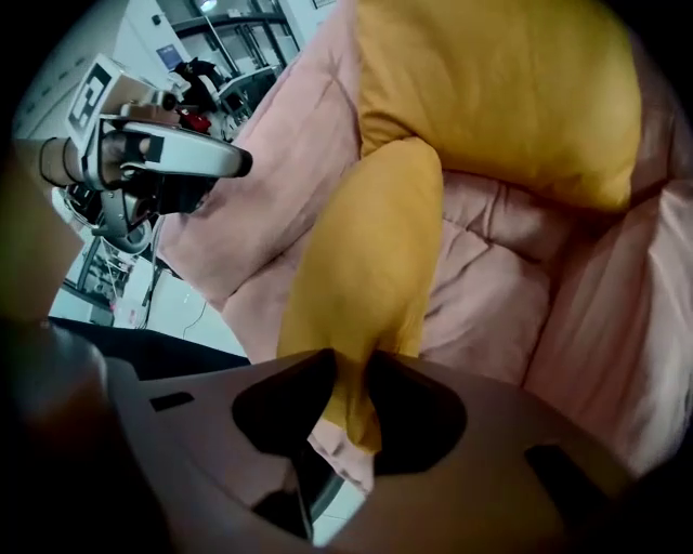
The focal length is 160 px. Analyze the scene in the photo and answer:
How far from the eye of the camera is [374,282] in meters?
0.107

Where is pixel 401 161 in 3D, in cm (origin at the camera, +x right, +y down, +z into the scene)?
(4.5, -10.3, 12.9)

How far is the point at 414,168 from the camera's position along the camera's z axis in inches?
5.07

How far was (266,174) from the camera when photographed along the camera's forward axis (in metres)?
0.187

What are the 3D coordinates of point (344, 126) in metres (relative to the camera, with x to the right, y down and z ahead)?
(-0.010, -0.230, 0.202)

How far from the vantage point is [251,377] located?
2.09 inches

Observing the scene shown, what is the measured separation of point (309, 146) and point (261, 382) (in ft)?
0.876

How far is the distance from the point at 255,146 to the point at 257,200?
0.244 ft

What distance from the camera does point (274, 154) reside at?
17.8 cm

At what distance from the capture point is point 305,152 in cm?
19.6

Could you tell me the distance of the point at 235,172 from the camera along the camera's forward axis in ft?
0.314

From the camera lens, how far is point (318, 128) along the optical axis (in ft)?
0.615

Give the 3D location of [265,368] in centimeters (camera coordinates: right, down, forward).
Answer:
(-3.8, 4.2, 6.2)

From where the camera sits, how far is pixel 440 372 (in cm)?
5.9
